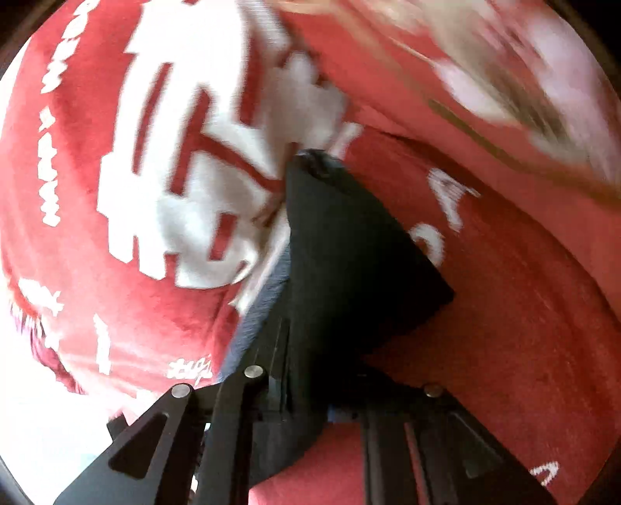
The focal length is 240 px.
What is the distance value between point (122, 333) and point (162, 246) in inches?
9.67

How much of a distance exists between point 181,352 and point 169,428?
37.4 cm

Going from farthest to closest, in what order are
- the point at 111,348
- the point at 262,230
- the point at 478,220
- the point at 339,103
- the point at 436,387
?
the point at 111,348, the point at 262,230, the point at 339,103, the point at 478,220, the point at 436,387

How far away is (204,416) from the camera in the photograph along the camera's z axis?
0.210 ft

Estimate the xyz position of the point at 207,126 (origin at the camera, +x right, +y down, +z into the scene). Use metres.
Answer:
(-0.082, -0.115, 0.162)

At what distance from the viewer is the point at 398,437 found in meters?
0.049

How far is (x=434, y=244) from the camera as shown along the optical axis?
4.40 inches

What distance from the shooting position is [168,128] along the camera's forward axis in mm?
153

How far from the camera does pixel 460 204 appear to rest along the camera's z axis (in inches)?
3.96

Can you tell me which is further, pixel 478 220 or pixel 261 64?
pixel 261 64

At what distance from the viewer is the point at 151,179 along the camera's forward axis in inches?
6.97

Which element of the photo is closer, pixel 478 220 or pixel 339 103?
pixel 478 220

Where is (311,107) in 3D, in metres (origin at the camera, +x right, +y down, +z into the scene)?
(0.005, -0.138, 0.177)

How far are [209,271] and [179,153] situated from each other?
0.462 feet

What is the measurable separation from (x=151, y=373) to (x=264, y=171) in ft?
1.667

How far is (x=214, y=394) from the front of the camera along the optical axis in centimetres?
7.2

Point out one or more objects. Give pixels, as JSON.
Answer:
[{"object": "pants", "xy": [349, 249]}]

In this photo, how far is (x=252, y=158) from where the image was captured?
191mm
